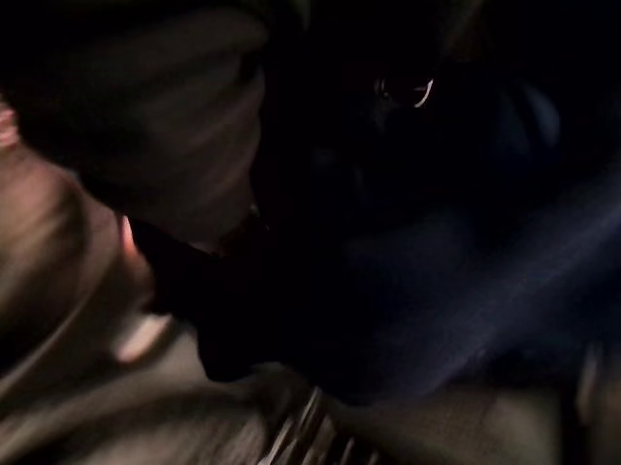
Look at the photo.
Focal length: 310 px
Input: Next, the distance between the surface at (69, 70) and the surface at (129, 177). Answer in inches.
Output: 1.1in
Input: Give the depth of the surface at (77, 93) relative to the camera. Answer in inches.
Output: 2.5in
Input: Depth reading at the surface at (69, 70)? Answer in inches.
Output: 2.4in
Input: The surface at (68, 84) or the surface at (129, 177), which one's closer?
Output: the surface at (68, 84)
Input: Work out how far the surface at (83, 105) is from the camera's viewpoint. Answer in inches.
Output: 2.6in
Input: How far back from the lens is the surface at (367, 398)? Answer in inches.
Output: 3.2in
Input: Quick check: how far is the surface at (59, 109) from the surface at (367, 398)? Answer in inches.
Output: 4.0in
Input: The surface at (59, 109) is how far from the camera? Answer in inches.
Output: 2.6in
